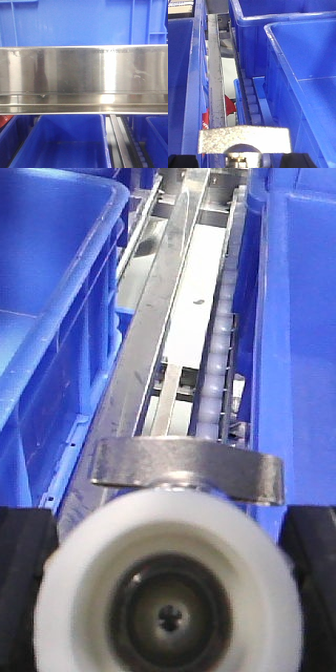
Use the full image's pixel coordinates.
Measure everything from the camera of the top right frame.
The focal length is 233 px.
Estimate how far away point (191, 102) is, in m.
0.301
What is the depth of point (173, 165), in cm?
10.1
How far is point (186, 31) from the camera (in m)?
0.505
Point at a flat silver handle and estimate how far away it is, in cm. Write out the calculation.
Position in the image: (244, 140)
Edge pixels: (198, 139), (289, 139)
Size in the image = 289 - 198 = 91 px
Actual size ~ 4.6 cm
Distance = focal length * actual size / size in the image = 233 * 4.6 / 91 = 11.8 cm
